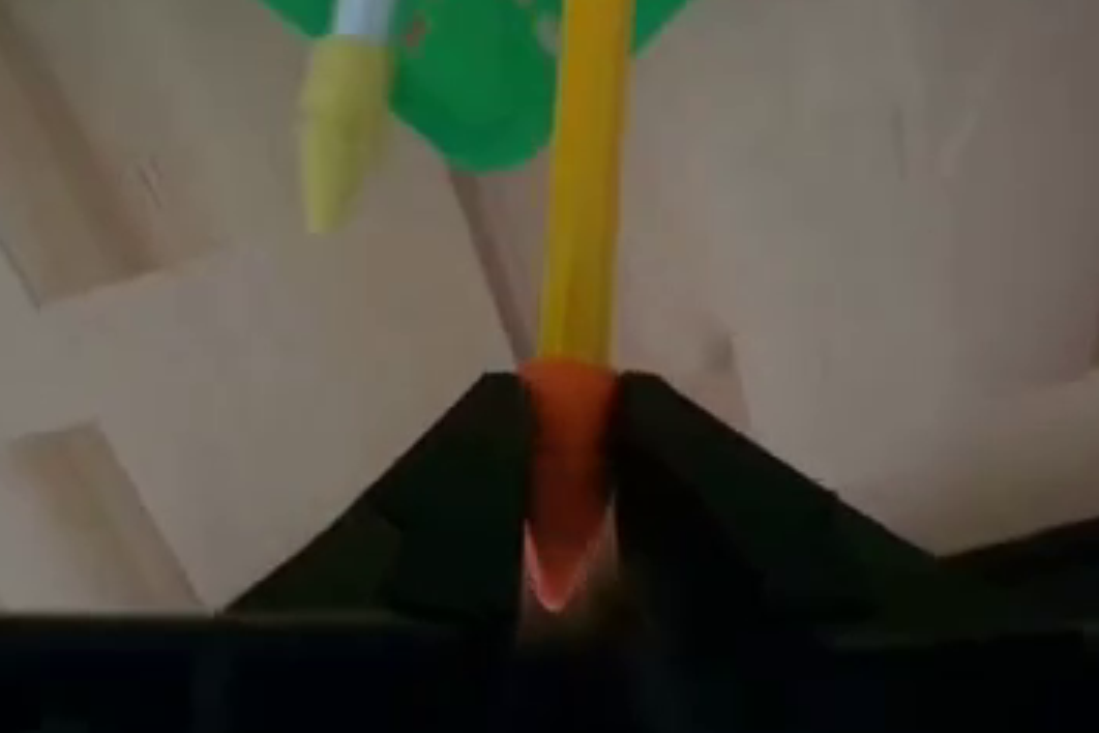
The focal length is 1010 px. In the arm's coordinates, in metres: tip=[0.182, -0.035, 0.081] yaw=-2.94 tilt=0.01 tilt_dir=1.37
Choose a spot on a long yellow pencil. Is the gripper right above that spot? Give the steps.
Long yellow pencil: at (566, 374)
Going straight down, the gripper lands at: (549, 175)
Error right in the image: about -0.004 m
Error up in the image: about 0.012 m (as if seen from straight overhead; perspective puts the point's pixel below the landing spot)
Image right, in the arm's axes = (cos(yaw), sin(yaw)) = (cos(-2.94), sin(-2.94)) = (-0.980, -0.200)
Image up, in the arm's axes = (-sin(yaw), cos(yaw)) = (0.200, -0.980)
Move = error right * image right + error up * image up = -0.004 * (-0.980, -0.200) + 0.012 * (0.200, -0.980) = (0.006, -0.011) m
New position = tip + move = (0.182, -0.035) + (0.006, -0.011) = (0.188, -0.046) m
Distance to move = sqrt(0.006^2 + (-0.011)^2) = 0.013 m
Lined up (within 0.02 m)? 0.013 < 0.02, so yes
